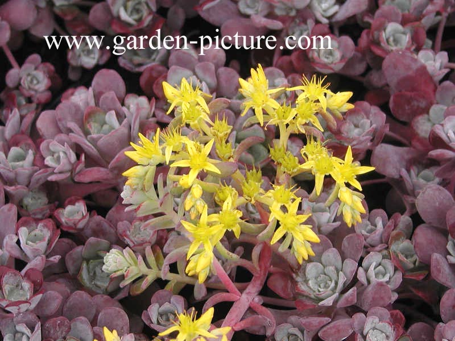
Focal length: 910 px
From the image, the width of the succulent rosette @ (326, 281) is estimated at 2.3 centimetres.
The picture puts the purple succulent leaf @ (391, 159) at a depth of 35.1 centimetres.
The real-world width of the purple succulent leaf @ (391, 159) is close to 1.3 centimetres.
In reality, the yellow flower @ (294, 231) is 1.4 centimetres wide.
